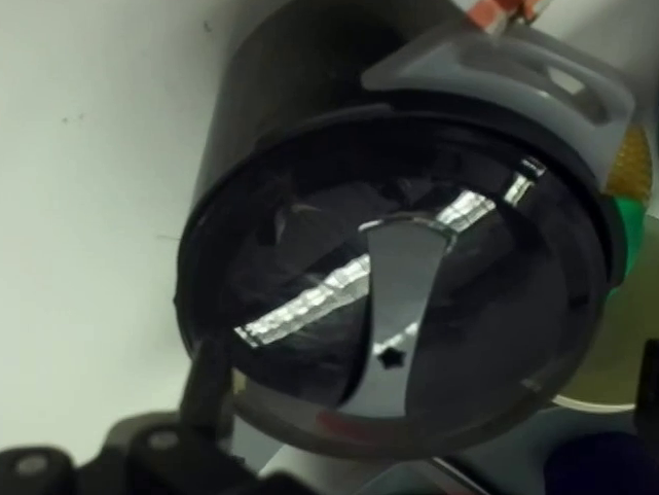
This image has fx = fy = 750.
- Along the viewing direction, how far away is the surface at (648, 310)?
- About 26.2 centimeters
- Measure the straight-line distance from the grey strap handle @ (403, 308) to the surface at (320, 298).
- About 2.1 centimeters
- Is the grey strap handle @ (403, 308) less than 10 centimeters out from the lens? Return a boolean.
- False
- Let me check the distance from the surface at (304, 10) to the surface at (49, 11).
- About 8.6 centimeters
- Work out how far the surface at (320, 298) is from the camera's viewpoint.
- About 18.6 centimeters
